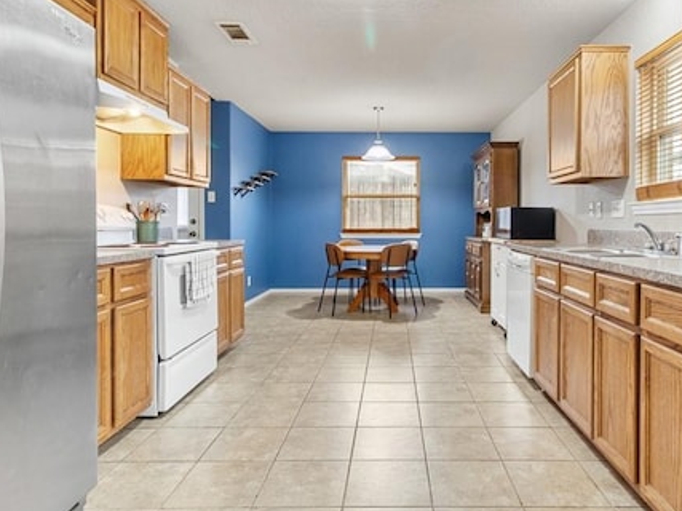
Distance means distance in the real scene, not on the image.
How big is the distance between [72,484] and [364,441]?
1.19 meters

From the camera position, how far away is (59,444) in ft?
5.47

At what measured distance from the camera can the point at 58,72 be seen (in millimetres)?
1595

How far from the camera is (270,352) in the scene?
4092 millimetres

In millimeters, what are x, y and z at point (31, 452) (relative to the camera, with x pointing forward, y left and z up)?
(1540, 894, -572)

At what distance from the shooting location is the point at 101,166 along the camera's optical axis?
3265 millimetres

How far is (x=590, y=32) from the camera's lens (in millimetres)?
3309

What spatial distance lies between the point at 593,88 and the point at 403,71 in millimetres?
1840

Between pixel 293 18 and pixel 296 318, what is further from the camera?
pixel 296 318

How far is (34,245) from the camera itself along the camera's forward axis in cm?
151

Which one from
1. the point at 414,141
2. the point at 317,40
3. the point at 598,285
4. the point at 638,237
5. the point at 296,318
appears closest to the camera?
the point at 598,285

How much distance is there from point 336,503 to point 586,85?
2.85 meters

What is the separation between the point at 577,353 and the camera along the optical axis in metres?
2.24

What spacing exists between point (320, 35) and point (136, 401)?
8.91ft

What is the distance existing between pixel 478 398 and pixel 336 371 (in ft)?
3.50

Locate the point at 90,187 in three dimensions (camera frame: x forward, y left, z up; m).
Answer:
(1.77, 0.86, 0.24)

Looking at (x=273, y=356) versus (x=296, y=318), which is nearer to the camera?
(x=273, y=356)

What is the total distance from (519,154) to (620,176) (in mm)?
2782

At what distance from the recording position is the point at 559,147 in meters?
3.37

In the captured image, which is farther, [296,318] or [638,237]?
[296,318]

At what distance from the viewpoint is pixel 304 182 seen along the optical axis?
7.40 m

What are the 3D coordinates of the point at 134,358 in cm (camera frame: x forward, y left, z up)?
(257, 102, -51)

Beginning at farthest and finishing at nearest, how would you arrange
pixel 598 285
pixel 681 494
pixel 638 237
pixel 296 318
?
1. pixel 296 318
2. pixel 638 237
3. pixel 598 285
4. pixel 681 494
